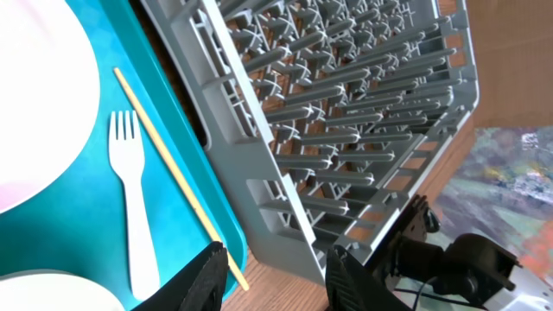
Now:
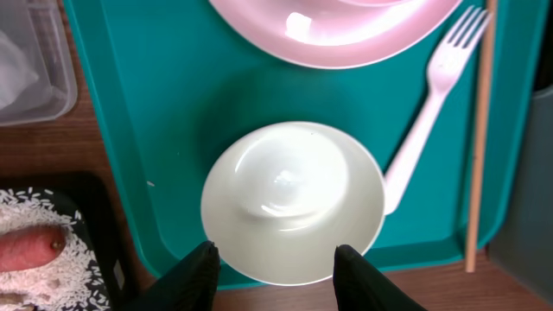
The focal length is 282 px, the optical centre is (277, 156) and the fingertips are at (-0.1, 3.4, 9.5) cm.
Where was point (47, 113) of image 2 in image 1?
out of view
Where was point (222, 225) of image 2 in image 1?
out of view
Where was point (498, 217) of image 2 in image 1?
[241, 237]
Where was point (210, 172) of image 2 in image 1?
out of view
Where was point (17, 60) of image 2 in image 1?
out of view
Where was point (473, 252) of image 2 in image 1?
[239, 274]
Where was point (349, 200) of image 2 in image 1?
out of view
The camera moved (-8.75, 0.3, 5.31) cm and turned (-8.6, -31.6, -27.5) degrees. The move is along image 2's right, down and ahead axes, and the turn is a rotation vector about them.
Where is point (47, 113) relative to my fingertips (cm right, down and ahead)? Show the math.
Match in image 1: out of view, so can't triangulate
Depth by eye ≈ 18.6 cm
Right of the camera ≈ -15.4 cm
Down from the camera ≈ -2.9 cm
Offset = (right, down, depth) - fingertips = (-15.4, -2.9, 18.6) - (-0.1, 3.4, 9.5) = (-15.3, -6.3, 9.1) cm
Between the fingers? no
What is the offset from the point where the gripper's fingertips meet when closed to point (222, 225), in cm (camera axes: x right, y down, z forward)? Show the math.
Match in image 1: out of view, so can't triangulate
Depth by eye ≈ 18.8 cm
Right of the camera = (x - centre x) · depth / focal length = (222 - 277) · 18.8 / 282 = -3.7 cm
Down from the camera = (y - centre y) · depth / focal length = (225 - 156) · 18.8 / 282 = 4.6 cm
Offset = (right, down, depth) - fingertips = (-3.7, 4.6, 18.8) - (-0.1, 3.4, 9.5) = (-3.6, 1.2, 9.3) cm
Between the fingers? no
